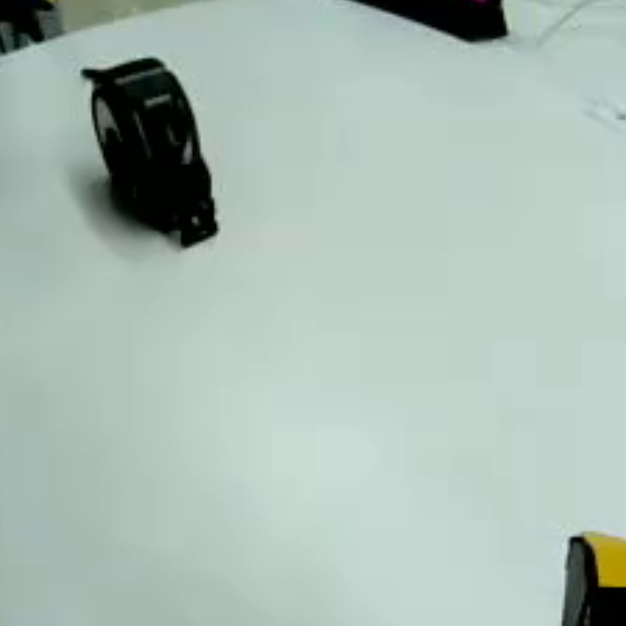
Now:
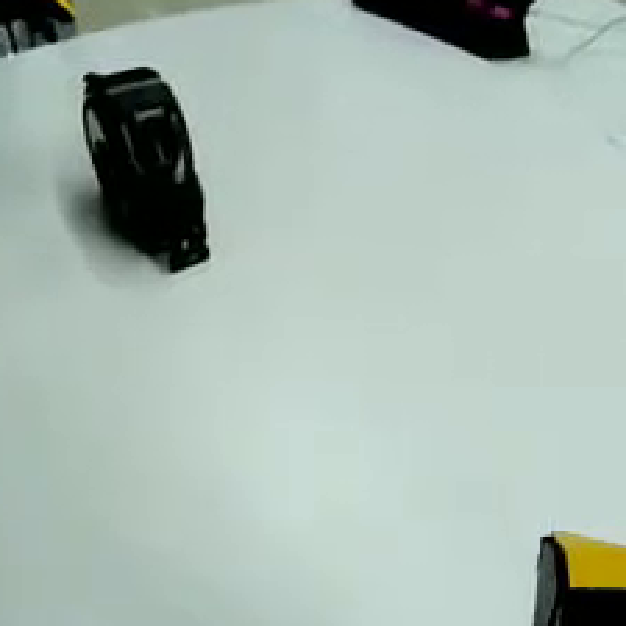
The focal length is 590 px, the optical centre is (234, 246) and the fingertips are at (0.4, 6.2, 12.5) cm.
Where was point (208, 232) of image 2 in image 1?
[216, 208]
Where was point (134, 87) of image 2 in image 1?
[142, 76]
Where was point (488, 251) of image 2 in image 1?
[479, 220]
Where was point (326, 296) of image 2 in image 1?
[330, 266]
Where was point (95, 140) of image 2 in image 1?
[105, 128]
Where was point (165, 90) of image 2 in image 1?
[170, 78]
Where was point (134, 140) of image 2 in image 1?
[146, 125]
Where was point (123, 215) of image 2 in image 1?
[132, 198]
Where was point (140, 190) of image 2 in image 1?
[148, 174]
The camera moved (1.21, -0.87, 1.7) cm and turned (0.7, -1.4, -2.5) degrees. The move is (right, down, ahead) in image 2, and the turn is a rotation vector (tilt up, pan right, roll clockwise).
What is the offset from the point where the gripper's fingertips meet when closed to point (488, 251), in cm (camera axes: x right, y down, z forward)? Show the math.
Same point in image 1: (479, 220)
Lens distortion: too large to triangulate
Estimated depth ≈ 30.1 cm
Right of the camera ≈ 13.8 cm
Down from the camera ≈ 0.3 cm
From the fingertips = (right, down, depth) - fingertips = (13.8, 0.3, 30.1) - (0.4, 6.2, 12.5) = (13.4, -5.9, 17.6) cm
If I closed now, would that point be between the fingertips? no
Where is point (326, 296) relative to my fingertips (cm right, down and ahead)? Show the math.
Same point in image 1: (330, 266)
Lens distortion: small
Without the rotation = (330, 266) rotated by (-0.7, 1.4, 2.5) degrees = (344, 278)
Shift in x = 344 - 326 = 18 px
Pixels from centre = 344 - 234 = 110 px
Depth = (focal length · move right - pixels from centre · move ahead) / shift = (590 · 1.21 - 110 · 1.7) / 18 = (713.9 - 187) / 18 = 526.9 / 18 = 29.3 cm
Right of the camera = (x - centre x) · depth / focal length = (326 - 234) · 29.3 / 590 = 4.6 cm
Down from the camera = (y - centre y) · depth / focal length = (296 - 246) · 29.3 / 590 = 2.5 cm
From the fingertips = (right, down, depth) - fingertips = (4.6, 2.5, 29.3) - (0.4, 6.2, 12.5) = (4.2, -3.7, 16.8) cm
If I closed now, would that point be between the fingertips? no
